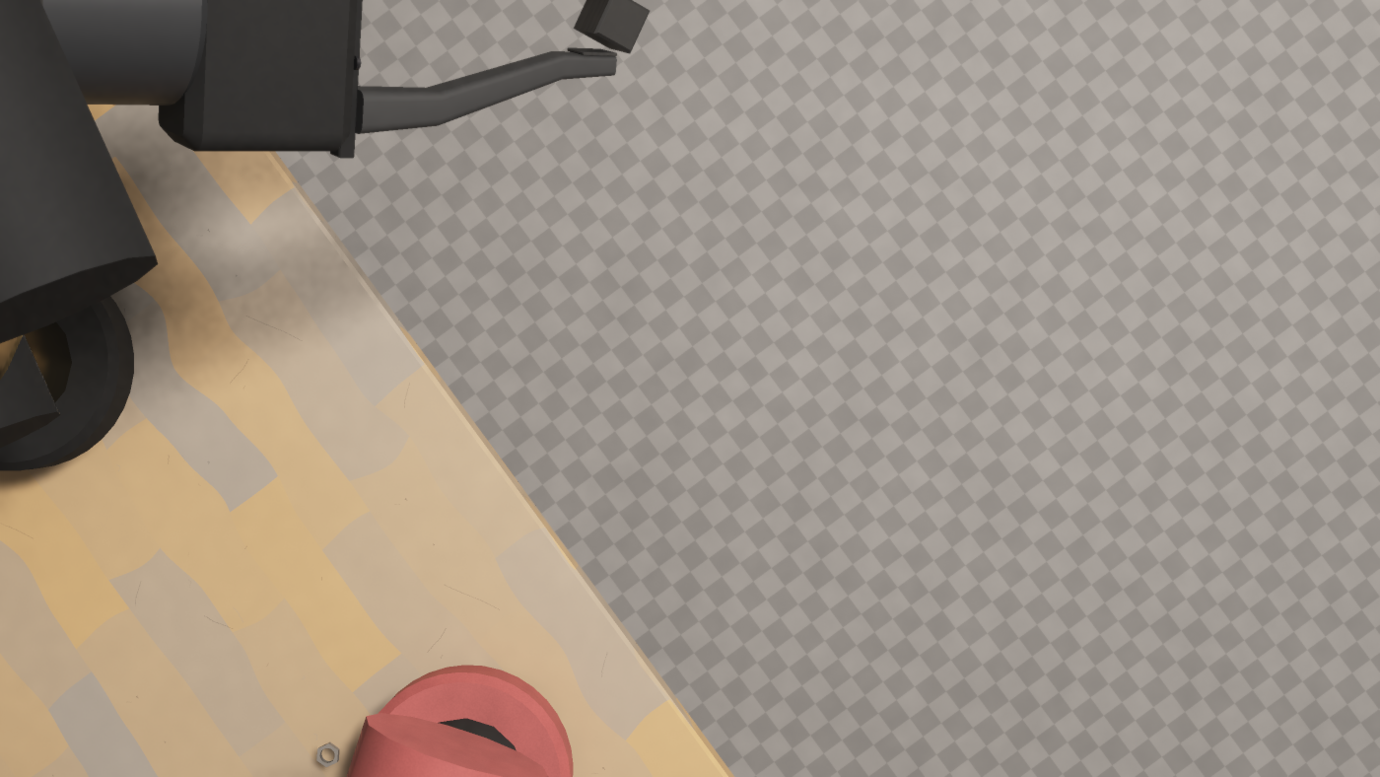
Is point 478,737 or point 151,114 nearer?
point 478,737

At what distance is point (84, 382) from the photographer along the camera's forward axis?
0.99 meters

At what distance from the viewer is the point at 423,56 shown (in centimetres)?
185.4

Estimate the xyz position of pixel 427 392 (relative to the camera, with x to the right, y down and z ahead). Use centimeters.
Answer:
(-12.3, 0.2, 103.0)

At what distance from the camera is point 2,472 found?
1.03 meters

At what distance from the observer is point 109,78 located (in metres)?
0.70

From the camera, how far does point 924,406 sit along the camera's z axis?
6.082ft

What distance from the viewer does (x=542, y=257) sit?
1.85 m

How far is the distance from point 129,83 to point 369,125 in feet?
0.31

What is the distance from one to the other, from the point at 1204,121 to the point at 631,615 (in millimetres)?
636

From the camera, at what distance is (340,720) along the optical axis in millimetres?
1030

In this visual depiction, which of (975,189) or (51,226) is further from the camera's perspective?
(975,189)

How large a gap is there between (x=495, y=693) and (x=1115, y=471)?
3.182 feet

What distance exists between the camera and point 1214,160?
185.4cm

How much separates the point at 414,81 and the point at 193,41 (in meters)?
1.16

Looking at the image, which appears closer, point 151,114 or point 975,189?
point 151,114

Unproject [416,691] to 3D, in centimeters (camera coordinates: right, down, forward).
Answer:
(-12.4, 13.7, 99.6)
